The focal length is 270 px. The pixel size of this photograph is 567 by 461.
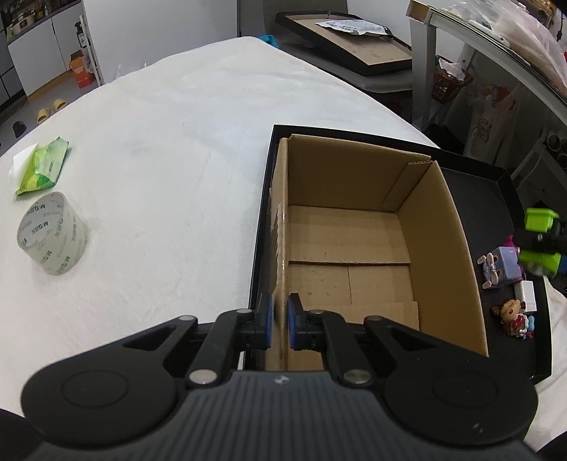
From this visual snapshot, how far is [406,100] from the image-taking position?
0.602 meters

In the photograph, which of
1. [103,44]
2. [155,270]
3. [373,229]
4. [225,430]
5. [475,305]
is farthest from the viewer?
[103,44]

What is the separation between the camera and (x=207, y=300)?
23.4 centimetres

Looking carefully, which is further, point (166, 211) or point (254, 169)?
point (254, 169)

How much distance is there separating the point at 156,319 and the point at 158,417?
8.03 inches

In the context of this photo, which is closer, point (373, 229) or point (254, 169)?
point (373, 229)

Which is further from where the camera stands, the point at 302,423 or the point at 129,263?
the point at 129,263

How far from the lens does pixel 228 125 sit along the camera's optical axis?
1.211 ft

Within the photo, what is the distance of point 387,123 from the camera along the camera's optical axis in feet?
1.291

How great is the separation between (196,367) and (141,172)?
32.6 centimetres

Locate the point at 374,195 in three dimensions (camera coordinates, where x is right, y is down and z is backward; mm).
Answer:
(101, -43, -268)

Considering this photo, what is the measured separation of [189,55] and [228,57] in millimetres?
115

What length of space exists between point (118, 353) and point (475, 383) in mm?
99

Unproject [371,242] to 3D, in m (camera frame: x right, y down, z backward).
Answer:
(0.097, 0.006, -0.269)

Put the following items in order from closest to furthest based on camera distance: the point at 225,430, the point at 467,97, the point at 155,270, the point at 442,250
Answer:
1. the point at 225,430
2. the point at 442,250
3. the point at 155,270
4. the point at 467,97

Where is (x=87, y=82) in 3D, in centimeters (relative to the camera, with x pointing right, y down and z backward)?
(-146.3, -116.5, -132.7)

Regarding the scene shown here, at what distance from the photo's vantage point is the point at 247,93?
42.2 centimetres

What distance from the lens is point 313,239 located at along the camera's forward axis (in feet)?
0.878

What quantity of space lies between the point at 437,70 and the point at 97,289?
766 millimetres

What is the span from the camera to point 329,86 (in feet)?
1.468

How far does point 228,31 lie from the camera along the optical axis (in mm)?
1273

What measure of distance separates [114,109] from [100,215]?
0.281m

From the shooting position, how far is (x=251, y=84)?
44.0cm
